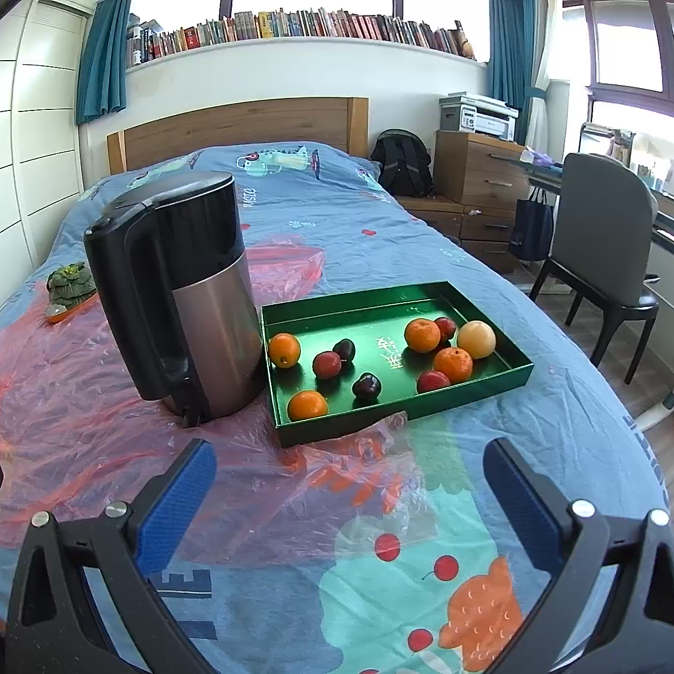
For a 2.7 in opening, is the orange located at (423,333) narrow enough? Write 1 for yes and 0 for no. 1
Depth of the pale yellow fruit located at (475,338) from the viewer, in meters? 0.370 m
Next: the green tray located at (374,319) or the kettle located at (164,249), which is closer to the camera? the kettle
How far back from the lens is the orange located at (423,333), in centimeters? 37.8 cm
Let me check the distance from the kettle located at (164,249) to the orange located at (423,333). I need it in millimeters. 293 mm
